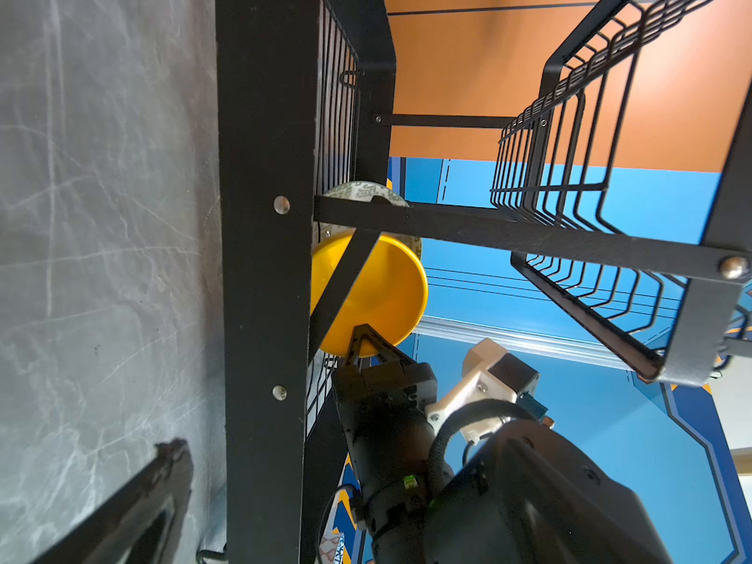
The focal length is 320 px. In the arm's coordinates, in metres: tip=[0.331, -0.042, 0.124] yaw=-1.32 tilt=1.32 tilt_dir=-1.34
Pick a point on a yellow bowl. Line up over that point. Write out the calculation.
Yellow bowl: pixel (385, 302)
Spot straight below the gripper: (50, 386)
Offset right in the image ≈ 0.189 m
Offset up in the image ≈ -0.064 m (measured parallel to the ground, though from here the point appears above the landing spot)
Image right, in the arm's axes = (cos(yaw), sin(yaw)) = (cos(-1.32), sin(-1.32)) = (0.248, -0.969)
Image up, in the arm's axes = (-sin(yaw), cos(yaw)) = (0.969, 0.248)
Move = offset right * image right + offset up * image up = 0.189 * (0.248, -0.969) + (-0.064) * (0.969, 0.248) = (-0.015, -0.199) m
Goal = tip + move = (0.331, -0.042) + (-0.015, -0.199) = (0.316, -0.241) m
Length of the move = sqrt((-0.015)^2 + (-0.199)^2) = 0.200 m
Lined up before moving (within 0.02 m)? 0.200 >= 0.02, so no
